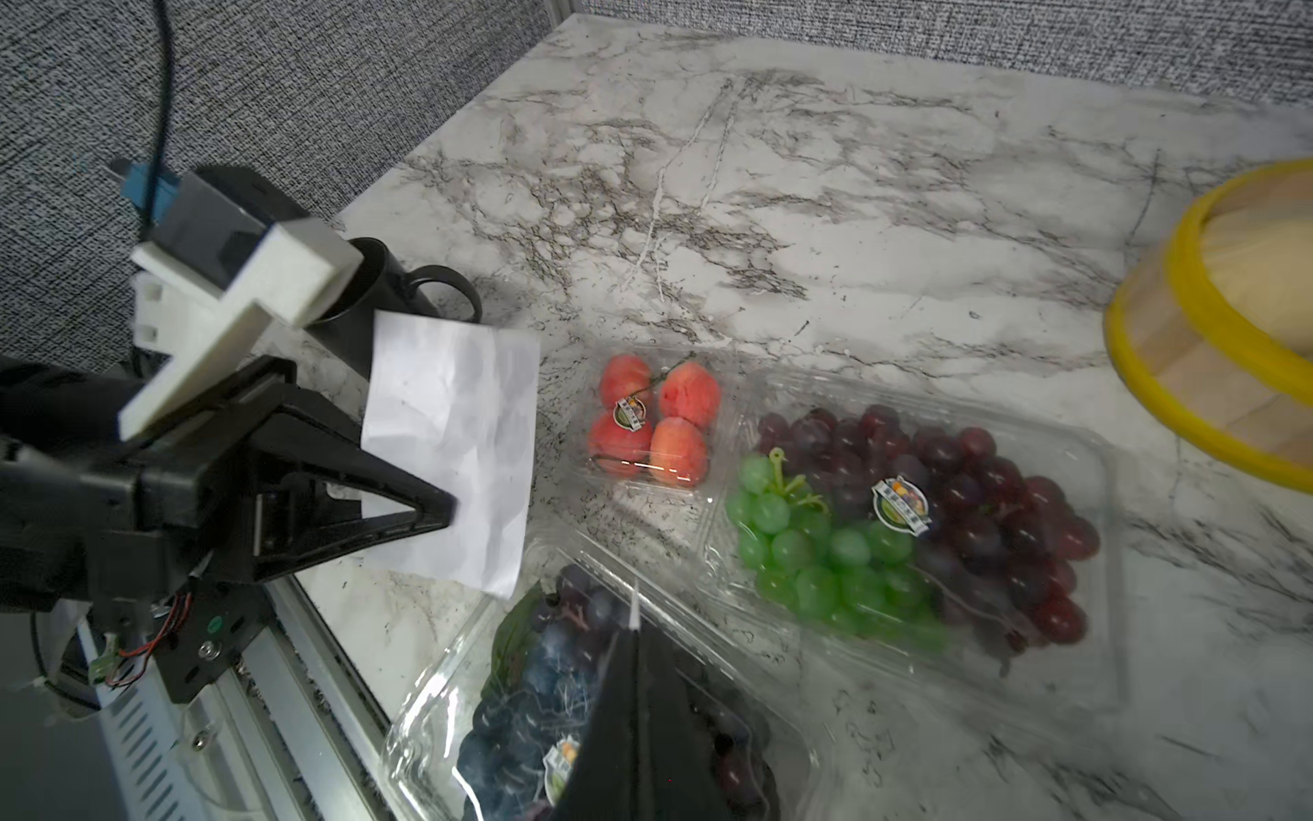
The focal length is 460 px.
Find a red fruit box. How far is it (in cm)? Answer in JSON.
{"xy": [909, 523], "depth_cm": 20.7}
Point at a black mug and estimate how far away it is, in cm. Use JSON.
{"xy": [380, 289], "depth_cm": 34.1}
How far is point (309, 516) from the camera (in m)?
0.196
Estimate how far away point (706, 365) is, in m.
0.363
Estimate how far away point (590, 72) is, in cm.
64.3
